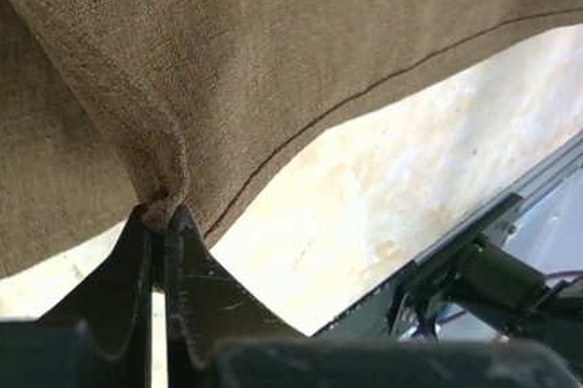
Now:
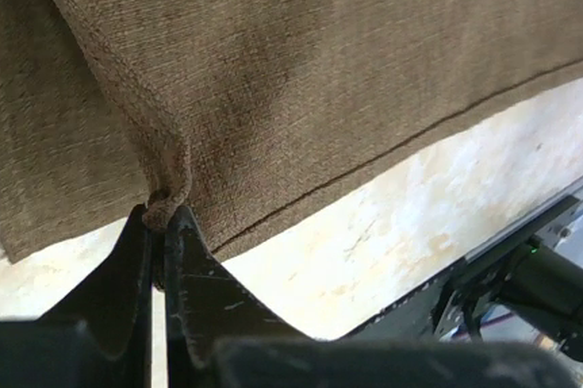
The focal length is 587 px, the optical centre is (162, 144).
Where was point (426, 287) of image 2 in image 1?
[378, 292]
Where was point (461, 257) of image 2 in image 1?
[411, 261]
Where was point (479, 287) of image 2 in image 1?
[430, 287]
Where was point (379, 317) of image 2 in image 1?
[333, 324]
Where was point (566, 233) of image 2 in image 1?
[512, 229]
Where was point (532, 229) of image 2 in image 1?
[478, 228]
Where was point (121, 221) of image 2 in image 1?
[57, 257]
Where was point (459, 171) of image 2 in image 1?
[396, 181]
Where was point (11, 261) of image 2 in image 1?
out of view
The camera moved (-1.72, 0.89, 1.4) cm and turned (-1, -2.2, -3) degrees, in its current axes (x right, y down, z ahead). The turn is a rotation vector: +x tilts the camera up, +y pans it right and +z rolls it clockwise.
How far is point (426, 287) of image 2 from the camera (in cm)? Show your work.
Match in image 1: (378, 292)
Lens distortion: small
With the camera's turn undone = (378, 292) rotated by (1, 2.2, 3) degrees = (395, 295)
Disparity in x = 395 − 426 = -31 px
Pixels from centre = 395 − 162 = 233 px
Depth = (focal length × move right − pixels from centre × move ahead) / disparity = (587 × (-1.72) − 233 × 1.4) / (-31) = (-1009.64 − 326.2) / (-31) = -1335.84 / (-31) = 43.1 cm
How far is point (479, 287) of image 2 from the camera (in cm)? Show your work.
Match in image 1: (430, 287)
Lens distortion: small
With the camera's turn undone = (430, 287) rotated by (1, 2.2, 3) degrees = (449, 293)
Disparity in x = 449 − 479 = -30 px
Pixels from centre = 449 − 162 = 287 px
Depth = (focal length × move right − pixels from centre × move ahead) / disparity = (587 × (-1.72) − 287 × 1.4) / (-30) = (-1009.64 − 401.8) / (-30) = -1411.44 / (-30) = 47.0 cm
